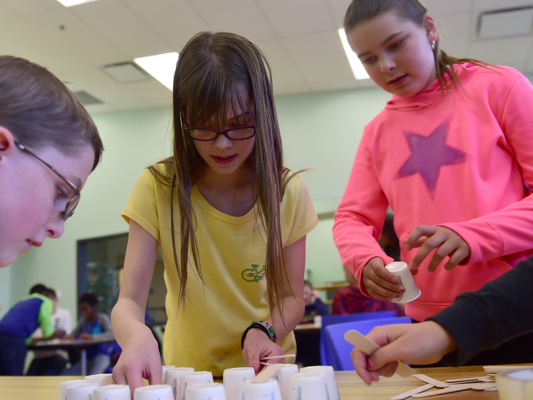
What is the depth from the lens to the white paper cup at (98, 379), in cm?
81.5
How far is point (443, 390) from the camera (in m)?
0.752
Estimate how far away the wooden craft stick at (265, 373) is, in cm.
73.2
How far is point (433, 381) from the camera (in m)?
0.826
